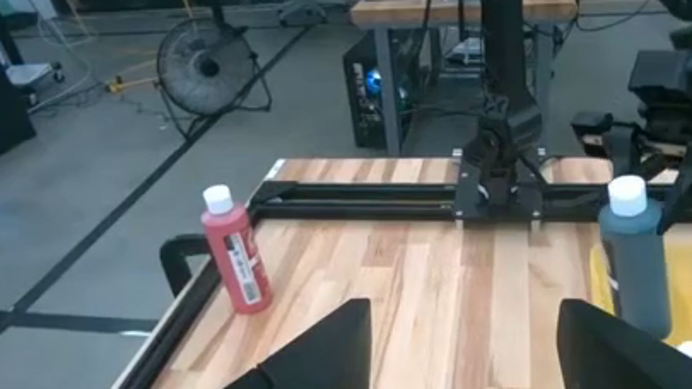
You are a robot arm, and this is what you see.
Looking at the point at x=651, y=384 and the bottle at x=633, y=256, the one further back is the bottle at x=633, y=256.
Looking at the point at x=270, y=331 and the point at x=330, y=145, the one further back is the point at x=330, y=145.
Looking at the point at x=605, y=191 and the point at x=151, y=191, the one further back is the point at x=151, y=191.
